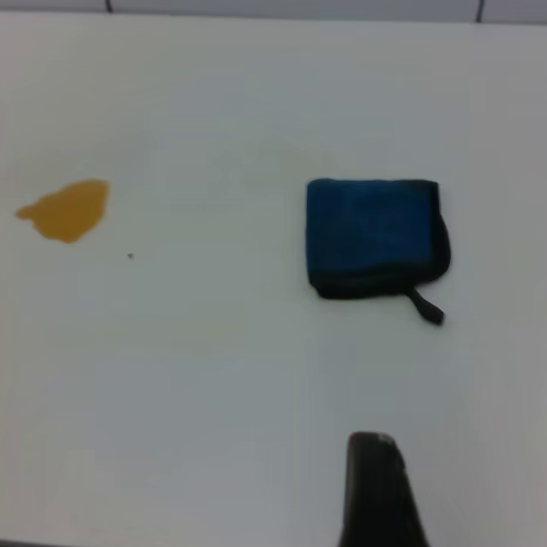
Would panning the wrist camera slightly right bring the stain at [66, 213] nearer the image centre?
no
Suppose the image were accidentally flipped top-to-bottom. On which side of centre would the stain then be, left or right?
left
